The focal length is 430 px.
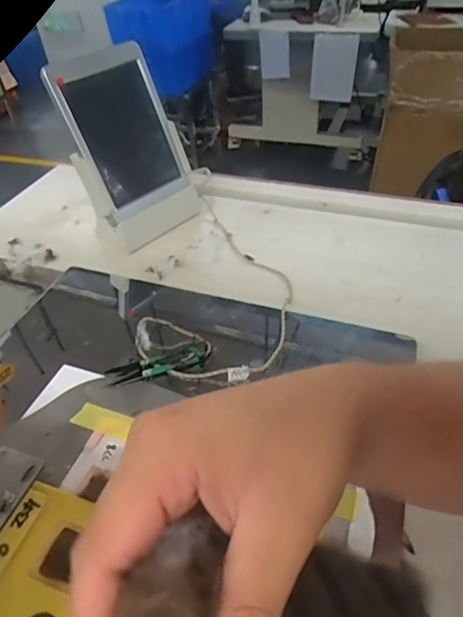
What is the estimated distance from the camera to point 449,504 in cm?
29.2

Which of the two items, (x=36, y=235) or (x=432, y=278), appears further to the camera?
(x=36, y=235)

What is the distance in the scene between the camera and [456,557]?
33.8 centimetres

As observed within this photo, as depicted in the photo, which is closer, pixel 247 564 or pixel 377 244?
pixel 247 564

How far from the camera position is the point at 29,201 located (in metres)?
0.764

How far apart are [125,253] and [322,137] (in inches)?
85.78

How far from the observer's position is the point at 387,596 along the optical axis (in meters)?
0.294

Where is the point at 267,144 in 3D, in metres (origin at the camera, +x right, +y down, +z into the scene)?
(0.227, -1.045, 2.772)

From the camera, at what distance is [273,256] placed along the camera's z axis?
2.038 feet

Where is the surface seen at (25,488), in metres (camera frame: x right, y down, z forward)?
(-0.170, 0.149, 0.359)

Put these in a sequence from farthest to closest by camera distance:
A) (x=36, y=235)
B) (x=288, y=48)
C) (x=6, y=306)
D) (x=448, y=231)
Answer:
(x=288, y=48) → (x=36, y=235) → (x=448, y=231) → (x=6, y=306)

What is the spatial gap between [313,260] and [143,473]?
1.626 feet

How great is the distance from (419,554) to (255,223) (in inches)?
18.87

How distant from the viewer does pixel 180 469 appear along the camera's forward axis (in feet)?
0.504

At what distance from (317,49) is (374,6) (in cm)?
49.1

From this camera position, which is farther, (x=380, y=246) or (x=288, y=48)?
(x=288, y=48)

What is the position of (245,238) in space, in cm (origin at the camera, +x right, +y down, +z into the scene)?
(2.1, -10.5, 65.2)

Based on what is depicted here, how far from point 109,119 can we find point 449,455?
55.8 cm

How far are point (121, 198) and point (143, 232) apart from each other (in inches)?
2.32

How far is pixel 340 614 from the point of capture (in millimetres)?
289

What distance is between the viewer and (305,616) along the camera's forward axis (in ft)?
0.942

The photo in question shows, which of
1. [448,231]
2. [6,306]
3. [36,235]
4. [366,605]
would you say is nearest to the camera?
[366,605]

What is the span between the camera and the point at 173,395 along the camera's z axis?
438mm
